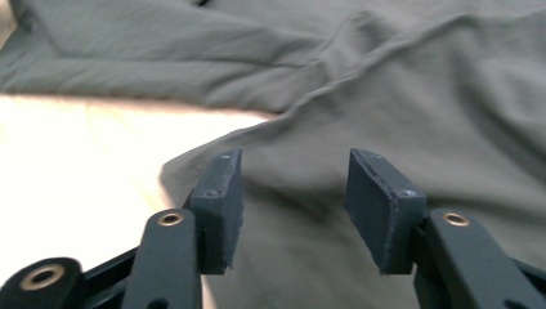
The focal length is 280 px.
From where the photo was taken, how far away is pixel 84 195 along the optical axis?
0.530 ft

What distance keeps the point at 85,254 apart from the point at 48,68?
0.15 m

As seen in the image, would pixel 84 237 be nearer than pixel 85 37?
Yes

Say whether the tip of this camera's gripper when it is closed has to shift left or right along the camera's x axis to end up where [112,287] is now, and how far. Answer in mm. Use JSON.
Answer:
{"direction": "left", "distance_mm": 43}

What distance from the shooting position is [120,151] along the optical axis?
0.17 metres

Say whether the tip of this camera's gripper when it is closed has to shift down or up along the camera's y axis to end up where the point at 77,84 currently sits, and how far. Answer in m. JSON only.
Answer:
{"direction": "up", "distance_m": 0.056}

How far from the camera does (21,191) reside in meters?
0.17

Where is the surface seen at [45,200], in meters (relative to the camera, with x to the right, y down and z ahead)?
(-0.132, 0.027, 0.162)

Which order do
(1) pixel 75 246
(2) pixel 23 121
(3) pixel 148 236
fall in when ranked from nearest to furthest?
(3) pixel 148 236 < (1) pixel 75 246 < (2) pixel 23 121

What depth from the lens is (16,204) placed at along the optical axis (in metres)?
0.16

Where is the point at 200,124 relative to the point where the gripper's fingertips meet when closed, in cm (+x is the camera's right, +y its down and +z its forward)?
(-5.4, -2.5, 6.4)

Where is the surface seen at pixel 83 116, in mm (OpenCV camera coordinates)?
(-128, -25, 188)

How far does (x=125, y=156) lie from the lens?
172 millimetres

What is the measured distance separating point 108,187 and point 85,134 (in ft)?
0.15

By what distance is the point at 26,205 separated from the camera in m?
0.16

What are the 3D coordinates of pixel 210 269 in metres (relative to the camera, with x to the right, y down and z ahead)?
(-0.016, 0.030, 0.073)

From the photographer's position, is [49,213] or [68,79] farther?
[68,79]

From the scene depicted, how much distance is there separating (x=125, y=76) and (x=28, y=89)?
82mm

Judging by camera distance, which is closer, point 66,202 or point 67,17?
point 66,202

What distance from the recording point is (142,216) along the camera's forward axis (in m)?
0.15

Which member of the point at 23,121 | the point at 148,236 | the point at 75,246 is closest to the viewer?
the point at 148,236

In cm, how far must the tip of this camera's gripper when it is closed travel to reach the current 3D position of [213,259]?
5.1

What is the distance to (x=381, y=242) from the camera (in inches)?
2.94

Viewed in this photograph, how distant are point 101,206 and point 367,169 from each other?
147 mm

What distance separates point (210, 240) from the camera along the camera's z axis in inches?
2.82

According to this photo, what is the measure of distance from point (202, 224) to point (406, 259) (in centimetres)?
5.3

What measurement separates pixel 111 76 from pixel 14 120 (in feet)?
0.25
